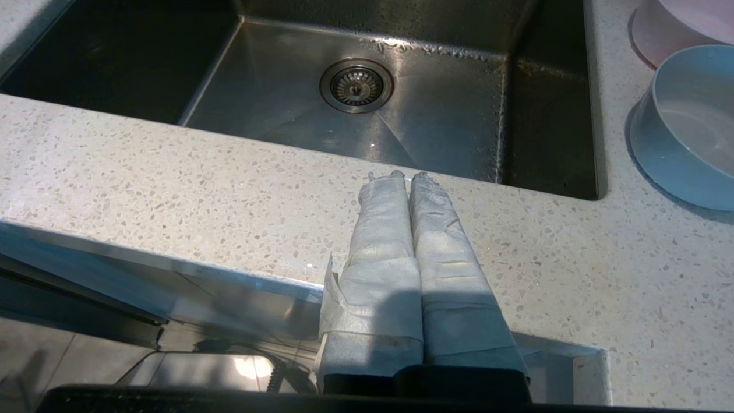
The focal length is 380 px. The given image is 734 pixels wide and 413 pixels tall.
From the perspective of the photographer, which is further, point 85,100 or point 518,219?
point 85,100

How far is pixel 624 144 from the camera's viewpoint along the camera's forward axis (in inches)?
10.93

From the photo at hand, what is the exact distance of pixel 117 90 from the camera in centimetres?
44.4

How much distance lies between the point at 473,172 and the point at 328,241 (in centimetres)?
34.9

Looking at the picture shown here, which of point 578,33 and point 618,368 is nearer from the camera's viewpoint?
point 618,368

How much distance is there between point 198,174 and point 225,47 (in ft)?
1.495

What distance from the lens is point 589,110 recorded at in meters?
0.314

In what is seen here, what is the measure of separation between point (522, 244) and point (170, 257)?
22.4cm

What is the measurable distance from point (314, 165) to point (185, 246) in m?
0.100

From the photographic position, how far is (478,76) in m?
0.607

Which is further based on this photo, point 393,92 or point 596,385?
point 393,92

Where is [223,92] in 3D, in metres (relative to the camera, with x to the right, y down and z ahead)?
(-0.227, -0.180, 0.592)

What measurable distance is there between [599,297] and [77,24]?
20.77 inches

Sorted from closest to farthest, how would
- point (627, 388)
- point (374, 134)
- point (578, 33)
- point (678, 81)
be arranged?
point (627, 388) < point (678, 81) < point (578, 33) < point (374, 134)

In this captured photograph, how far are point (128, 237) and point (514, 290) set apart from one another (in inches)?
9.73

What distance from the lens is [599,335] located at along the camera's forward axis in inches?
8.41

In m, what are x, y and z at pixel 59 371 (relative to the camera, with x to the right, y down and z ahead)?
(-0.773, 0.415, 0.939)

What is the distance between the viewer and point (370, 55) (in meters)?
0.626

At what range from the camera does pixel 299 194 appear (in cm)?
25.7

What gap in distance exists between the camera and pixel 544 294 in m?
0.224

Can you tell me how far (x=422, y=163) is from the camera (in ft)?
1.773

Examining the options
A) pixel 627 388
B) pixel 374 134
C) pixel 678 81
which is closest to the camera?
pixel 627 388

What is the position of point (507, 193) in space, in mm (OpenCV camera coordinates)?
(96, -9, 254)
